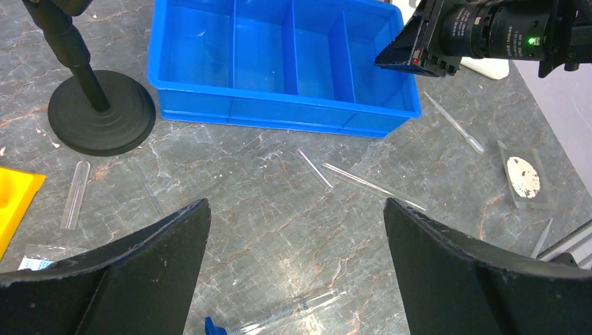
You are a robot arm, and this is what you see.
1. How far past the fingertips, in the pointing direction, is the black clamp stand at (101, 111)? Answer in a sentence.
Counting only the direction the gripper points, the black clamp stand at (101, 111) is ahead of the jaw tips by 19.2 cm.
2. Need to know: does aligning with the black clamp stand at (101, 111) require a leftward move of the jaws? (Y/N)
Y.
